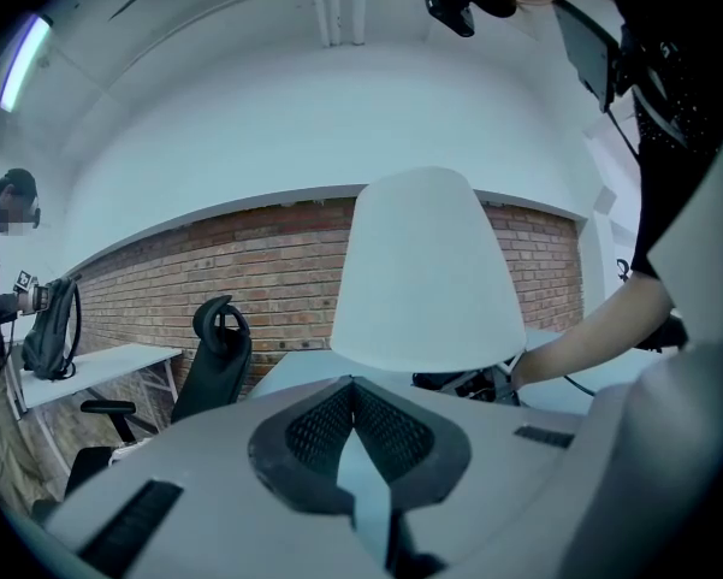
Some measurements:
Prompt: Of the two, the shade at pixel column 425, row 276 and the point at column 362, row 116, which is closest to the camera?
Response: shade at pixel column 425, row 276

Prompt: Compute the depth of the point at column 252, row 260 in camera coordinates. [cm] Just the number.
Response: 78.5

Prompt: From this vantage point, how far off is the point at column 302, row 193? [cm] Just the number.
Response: 69.7

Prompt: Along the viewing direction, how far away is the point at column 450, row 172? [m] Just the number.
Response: 0.150

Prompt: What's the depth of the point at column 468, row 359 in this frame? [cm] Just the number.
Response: 11.1

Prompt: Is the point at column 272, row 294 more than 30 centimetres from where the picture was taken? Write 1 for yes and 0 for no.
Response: 1

